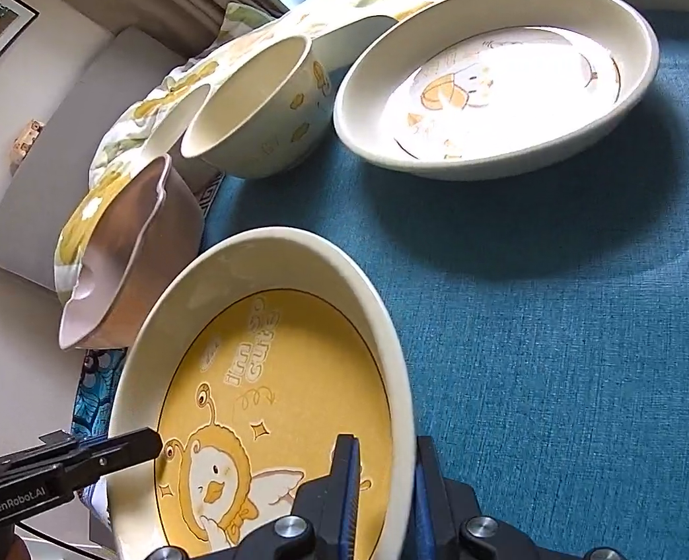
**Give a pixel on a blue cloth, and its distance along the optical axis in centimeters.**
column 612, row 358, 10.7cm

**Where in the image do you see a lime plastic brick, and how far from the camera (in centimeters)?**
I'd need a view that shows the lime plastic brick, and this one doesn't.

